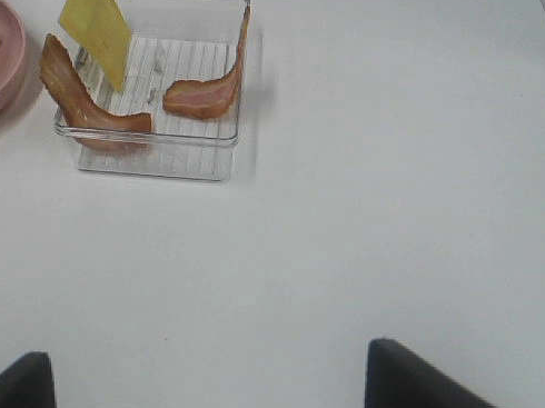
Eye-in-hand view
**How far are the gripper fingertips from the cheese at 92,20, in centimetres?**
40.1 cm

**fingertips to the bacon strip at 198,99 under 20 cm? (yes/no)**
no

